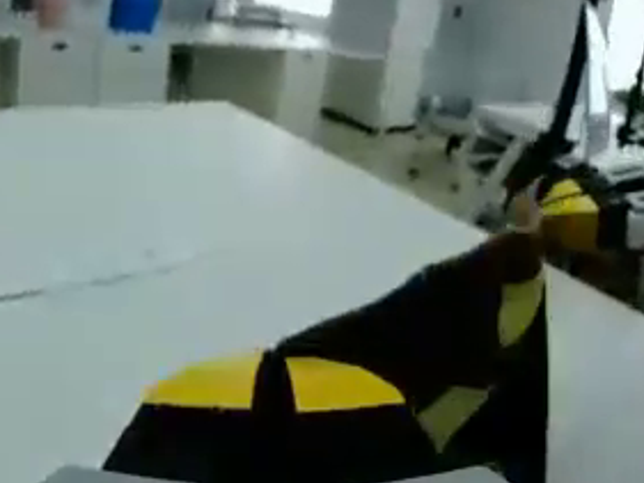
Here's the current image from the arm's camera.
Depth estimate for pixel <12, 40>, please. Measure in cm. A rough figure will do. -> 188 centimetres.
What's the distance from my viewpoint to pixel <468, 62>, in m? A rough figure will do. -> 4.48 metres.
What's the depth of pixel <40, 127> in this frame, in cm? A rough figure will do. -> 77 centimetres.
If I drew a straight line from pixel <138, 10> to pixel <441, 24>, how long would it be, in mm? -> 3410 millimetres.
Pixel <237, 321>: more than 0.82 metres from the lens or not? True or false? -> False.
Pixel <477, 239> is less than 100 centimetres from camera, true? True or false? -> True.
